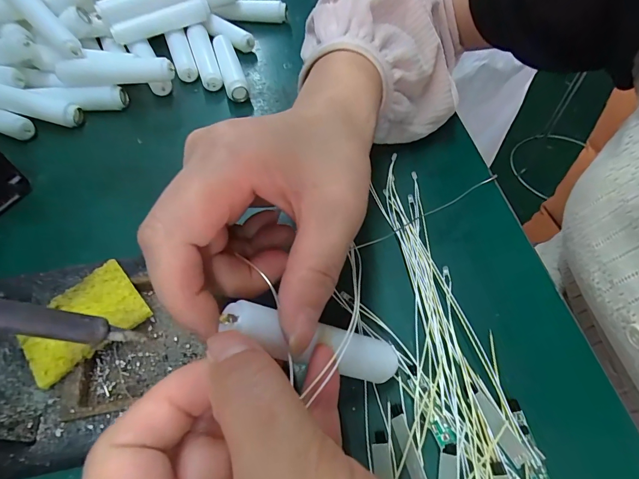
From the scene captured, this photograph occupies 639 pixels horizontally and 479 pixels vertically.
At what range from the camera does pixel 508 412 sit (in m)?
0.172

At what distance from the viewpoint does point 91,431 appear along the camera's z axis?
163 mm

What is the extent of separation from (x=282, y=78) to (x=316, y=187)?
226 millimetres

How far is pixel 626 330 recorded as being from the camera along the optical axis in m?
0.210

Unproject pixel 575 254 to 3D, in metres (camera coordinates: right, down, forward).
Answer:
(0.173, 0.010, 0.248)

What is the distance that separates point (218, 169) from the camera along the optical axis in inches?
4.90

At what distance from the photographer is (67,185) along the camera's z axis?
26.6 cm

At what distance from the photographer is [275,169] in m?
0.136

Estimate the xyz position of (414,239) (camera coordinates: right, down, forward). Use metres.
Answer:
(0.059, 0.000, 0.228)

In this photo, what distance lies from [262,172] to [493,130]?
541 millimetres

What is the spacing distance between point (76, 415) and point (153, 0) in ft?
1.121

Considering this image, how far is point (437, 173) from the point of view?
0.861ft

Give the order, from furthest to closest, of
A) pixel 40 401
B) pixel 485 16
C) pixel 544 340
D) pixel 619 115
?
pixel 619 115, pixel 485 16, pixel 544 340, pixel 40 401

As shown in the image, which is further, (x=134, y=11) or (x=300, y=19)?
(x=300, y=19)

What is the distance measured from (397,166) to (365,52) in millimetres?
81

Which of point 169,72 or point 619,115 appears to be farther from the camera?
point 619,115

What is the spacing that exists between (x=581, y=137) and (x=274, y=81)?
1.289 m

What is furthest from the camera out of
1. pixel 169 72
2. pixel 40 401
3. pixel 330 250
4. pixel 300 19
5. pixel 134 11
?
pixel 300 19

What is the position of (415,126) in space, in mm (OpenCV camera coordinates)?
(68, -79, 259)

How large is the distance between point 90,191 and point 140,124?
7.0cm

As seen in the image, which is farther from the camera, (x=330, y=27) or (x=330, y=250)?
(x=330, y=27)

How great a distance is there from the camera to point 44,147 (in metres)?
0.287

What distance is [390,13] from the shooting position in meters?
0.230
